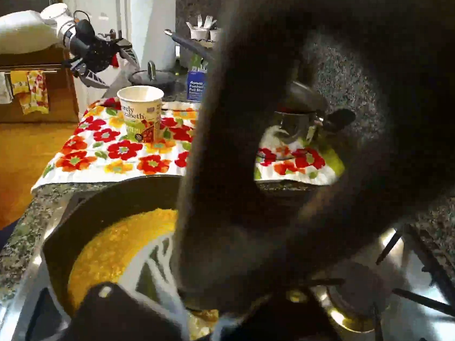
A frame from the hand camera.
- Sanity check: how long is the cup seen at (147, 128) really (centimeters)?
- 11.8 centimeters
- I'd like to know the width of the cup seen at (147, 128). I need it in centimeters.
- 7.2 centimeters
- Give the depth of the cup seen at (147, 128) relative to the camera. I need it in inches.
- 20.3 inches
